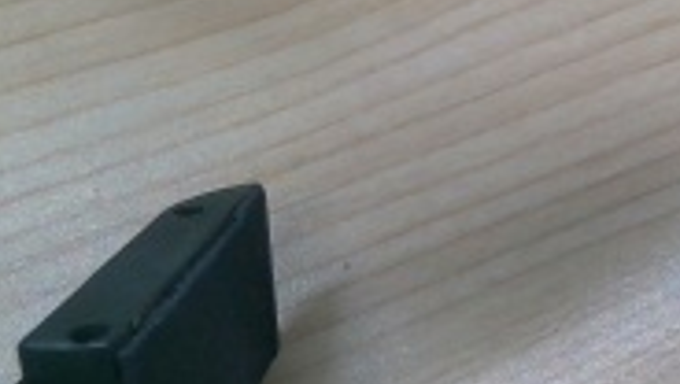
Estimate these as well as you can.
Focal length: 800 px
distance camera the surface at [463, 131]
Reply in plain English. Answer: Along the camera's viewing axis, the surface at [463, 131] is 118mm out.
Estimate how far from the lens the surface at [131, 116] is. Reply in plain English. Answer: The surface at [131, 116] lies at roughly 128mm from the camera.
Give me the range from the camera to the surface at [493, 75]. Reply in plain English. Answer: The camera sees the surface at [493, 75] at a depth of 122mm.
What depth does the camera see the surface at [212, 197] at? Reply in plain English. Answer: Measured from the camera, the surface at [212, 197] is 89mm away.
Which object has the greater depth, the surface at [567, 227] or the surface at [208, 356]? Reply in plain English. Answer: Between the surface at [208, 356] and the surface at [567, 227], the one that lies farther from the camera is the surface at [567, 227].
